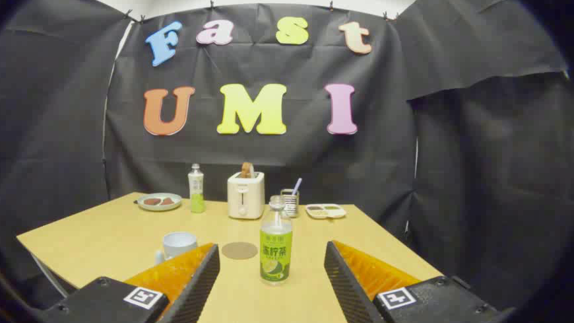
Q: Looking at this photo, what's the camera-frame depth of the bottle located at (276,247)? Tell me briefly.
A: Looks like 14.0 inches.
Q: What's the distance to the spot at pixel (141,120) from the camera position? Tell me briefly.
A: Roughly 38.2 inches from the viewpoint.
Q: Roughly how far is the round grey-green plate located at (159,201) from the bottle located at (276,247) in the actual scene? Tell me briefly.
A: Roughly 28.0 inches in a straight line.
